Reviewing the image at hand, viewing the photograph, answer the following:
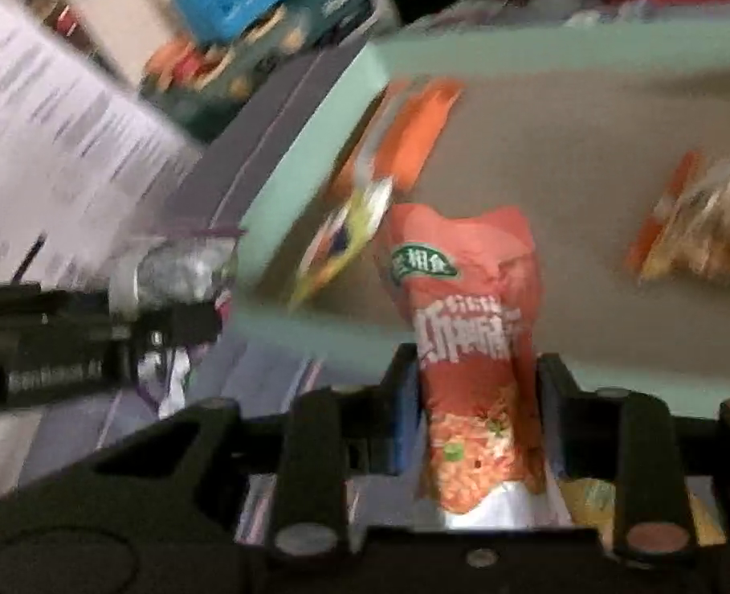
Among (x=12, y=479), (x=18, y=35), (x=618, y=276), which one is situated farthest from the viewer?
(x=18, y=35)

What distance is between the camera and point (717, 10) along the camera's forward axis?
0.37 meters

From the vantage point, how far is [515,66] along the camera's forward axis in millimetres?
391

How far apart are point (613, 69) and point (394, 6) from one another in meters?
0.77

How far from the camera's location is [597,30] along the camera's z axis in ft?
1.11

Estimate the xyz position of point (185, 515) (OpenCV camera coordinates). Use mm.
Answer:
(-21, 25, 64)

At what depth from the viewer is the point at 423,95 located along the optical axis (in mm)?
422

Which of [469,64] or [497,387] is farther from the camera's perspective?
[469,64]

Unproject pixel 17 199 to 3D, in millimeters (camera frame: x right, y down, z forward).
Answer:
(-395, -92, 581)

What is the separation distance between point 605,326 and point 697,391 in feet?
0.29

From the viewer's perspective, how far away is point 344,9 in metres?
0.85

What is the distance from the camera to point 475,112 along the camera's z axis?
1.374 ft

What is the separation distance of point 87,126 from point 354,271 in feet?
1.52

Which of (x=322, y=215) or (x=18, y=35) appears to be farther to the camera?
(x=18, y=35)

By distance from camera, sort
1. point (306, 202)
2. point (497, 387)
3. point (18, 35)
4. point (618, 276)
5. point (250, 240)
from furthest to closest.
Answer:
point (18, 35) → point (306, 202) → point (250, 240) → point (618, 276) → point (497, 387)

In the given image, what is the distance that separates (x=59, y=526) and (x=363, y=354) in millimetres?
254

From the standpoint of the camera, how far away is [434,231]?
14.5cm

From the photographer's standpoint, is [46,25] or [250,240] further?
[46,25]

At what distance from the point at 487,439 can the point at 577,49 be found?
0.33 meters

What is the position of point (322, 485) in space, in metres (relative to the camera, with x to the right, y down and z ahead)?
(-0.006, 0.023, 0.071)

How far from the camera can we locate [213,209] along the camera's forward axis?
51.4cm

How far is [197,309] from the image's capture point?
0.801ft

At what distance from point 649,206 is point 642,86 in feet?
0.34
